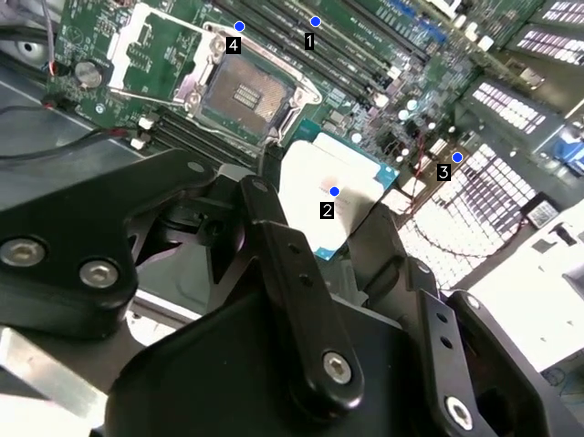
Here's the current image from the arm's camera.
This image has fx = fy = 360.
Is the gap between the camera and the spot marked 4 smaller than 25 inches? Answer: Yes
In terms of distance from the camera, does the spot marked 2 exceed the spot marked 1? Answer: No
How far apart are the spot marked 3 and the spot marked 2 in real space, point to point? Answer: Approximately 7.0 inches
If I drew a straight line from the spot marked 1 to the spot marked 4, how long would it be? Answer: Approximately 2.2 inches
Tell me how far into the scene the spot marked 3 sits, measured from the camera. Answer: Approximately 11.1 inches
